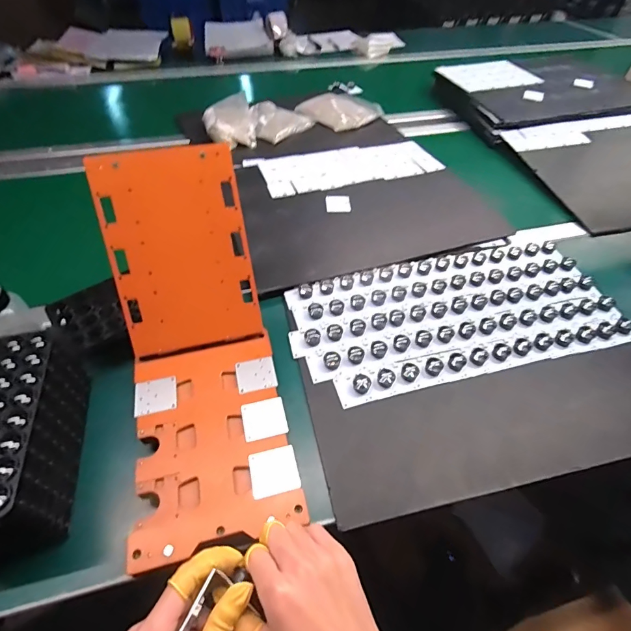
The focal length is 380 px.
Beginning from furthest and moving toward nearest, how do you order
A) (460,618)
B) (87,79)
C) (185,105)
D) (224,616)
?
1. (185,105)
2. (87,79)
3. (460,618)
4. (224,616)

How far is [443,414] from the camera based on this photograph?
0.475 meters

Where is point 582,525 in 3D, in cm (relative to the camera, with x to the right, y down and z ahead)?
(58.7, 46.1, 84.4)

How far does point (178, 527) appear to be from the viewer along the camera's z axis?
14.50 inches

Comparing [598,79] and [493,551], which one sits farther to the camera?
[598,79]

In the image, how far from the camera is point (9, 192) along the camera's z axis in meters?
0.823

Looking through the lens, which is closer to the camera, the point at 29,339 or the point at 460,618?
the point at 29,339

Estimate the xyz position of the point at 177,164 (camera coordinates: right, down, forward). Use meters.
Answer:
(-0.160, -0.175, 0.445)

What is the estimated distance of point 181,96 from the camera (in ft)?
4.213

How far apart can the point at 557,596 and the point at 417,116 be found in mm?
1154

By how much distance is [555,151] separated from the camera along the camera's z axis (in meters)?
0.871

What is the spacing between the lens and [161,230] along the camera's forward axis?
1.491 ft

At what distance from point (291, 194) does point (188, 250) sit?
1.119ft

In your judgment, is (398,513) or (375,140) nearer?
(398,513)

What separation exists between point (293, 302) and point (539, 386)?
0.358 metres

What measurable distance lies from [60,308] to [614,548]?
1.140 metres

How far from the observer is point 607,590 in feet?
2.644

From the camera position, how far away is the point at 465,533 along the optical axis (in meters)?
0.838

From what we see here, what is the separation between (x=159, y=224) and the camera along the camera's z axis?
0.453 meters

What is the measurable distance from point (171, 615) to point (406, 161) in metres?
0.848

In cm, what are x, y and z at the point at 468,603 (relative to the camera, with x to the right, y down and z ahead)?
(30.8, 58.2, 77.6)

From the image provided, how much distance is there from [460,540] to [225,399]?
68.7cm

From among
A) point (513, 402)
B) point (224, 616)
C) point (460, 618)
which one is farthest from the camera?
point (460, 618)
